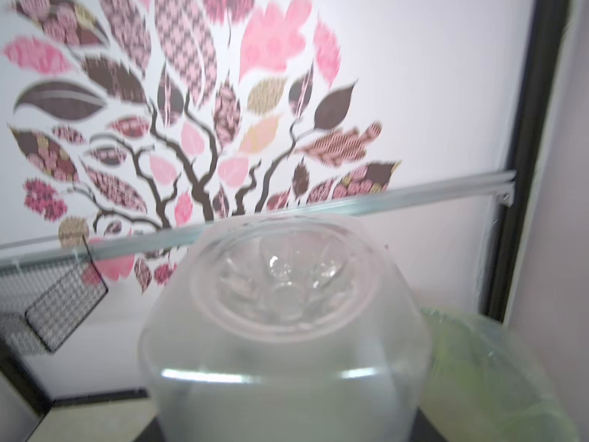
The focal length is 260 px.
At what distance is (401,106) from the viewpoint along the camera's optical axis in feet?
1.461

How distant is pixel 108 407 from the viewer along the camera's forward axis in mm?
676

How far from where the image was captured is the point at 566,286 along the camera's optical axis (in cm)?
44.3

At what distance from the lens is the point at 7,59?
395 mm

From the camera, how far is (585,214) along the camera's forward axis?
39.5cm

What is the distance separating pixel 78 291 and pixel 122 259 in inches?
3.92

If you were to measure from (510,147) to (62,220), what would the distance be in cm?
88.4

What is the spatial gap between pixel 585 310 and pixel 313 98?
540 mm

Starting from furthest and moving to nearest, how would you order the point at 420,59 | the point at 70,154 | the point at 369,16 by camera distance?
1. the point at 70,154
2. the point at 420,59
3. the point at 369,16

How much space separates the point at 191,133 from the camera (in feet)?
1.491

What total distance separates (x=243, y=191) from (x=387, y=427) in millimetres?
471

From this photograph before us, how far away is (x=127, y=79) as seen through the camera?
16.28 inches

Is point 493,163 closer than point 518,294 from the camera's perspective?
Yes

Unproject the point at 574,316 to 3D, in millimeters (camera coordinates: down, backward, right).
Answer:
(147, -439, 462)

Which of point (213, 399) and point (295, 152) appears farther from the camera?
point (295, 152)

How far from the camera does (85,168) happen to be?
1.556 feet

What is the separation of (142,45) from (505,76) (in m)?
0.598

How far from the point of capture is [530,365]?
32.4 centimetres

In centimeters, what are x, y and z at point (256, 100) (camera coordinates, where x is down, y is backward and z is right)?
(-19.7, -43.5, -6.6)

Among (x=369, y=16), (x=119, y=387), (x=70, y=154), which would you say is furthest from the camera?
(x=119, y=387)

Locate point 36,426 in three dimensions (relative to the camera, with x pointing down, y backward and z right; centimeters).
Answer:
(50.9, -67.4, -68.3)

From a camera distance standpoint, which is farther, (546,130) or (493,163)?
(493,163)

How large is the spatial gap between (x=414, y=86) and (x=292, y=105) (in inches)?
8.25
